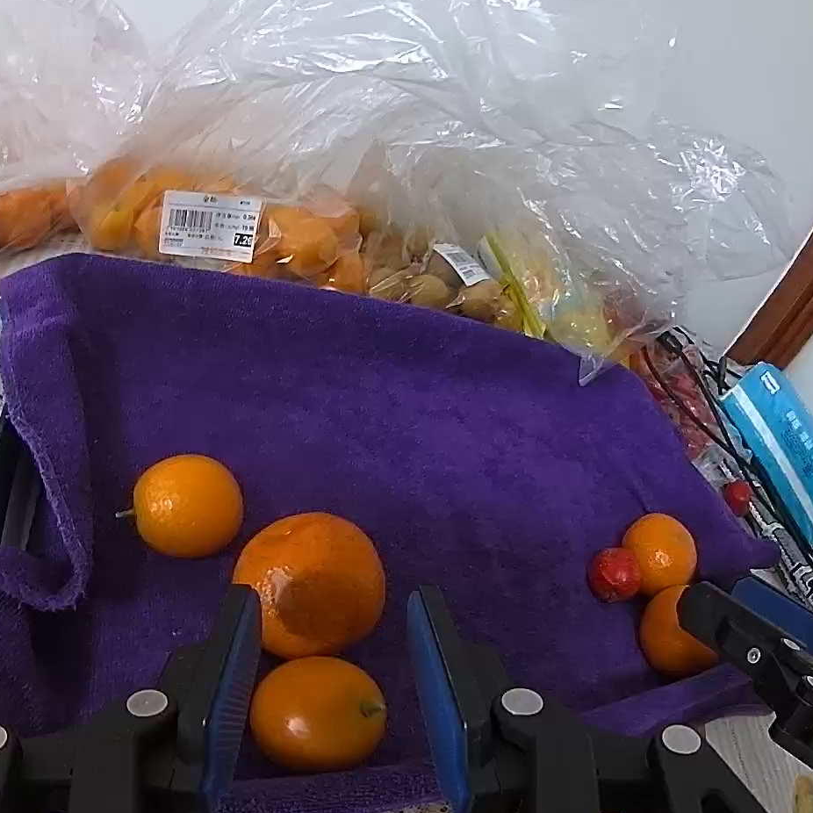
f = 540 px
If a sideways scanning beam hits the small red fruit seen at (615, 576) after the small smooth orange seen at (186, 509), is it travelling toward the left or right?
right

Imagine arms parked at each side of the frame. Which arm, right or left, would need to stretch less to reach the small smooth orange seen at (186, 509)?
left

